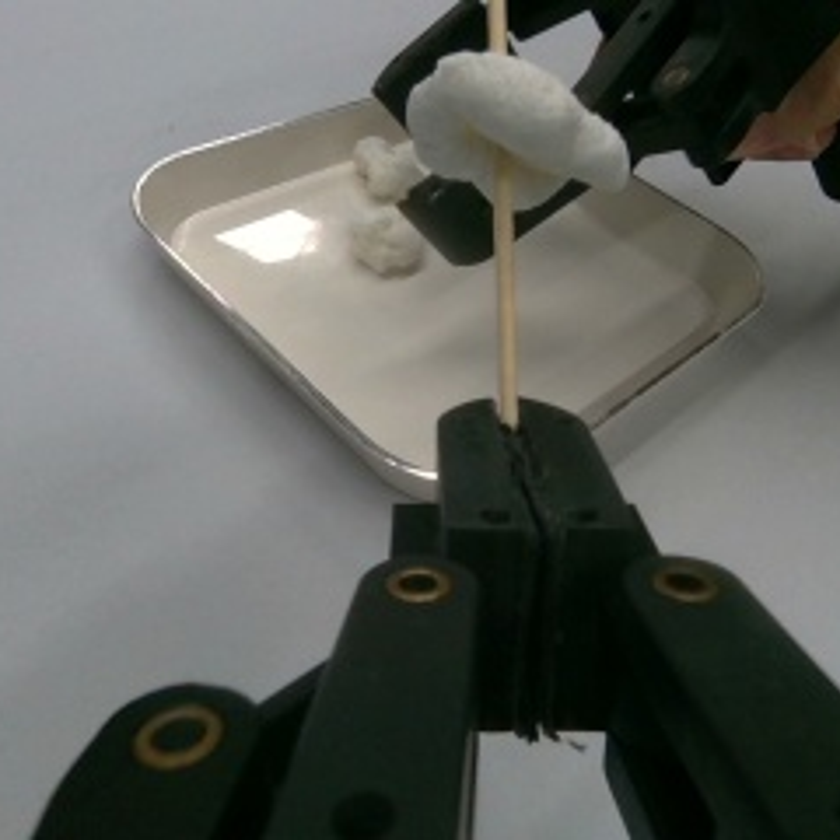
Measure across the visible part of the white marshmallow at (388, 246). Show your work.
Actual size ≈ 2.2 cm
Edges: (359, 217), (411, 269)
Apparent size = √((411 − 359)² + (269 − 217)²) = 74 px
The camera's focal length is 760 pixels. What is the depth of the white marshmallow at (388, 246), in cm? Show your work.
Distance = focal length × actual size / apparent size = 760 × 2.2 / 74 = 22.6 cm
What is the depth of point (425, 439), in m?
0.192
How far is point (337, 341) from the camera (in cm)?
21.1
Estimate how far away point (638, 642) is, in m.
0.067
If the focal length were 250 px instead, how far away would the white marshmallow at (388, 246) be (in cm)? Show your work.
Distance = focal length × actual size / apparent size = 250 × 2.2 / 74 = 7.4 cm
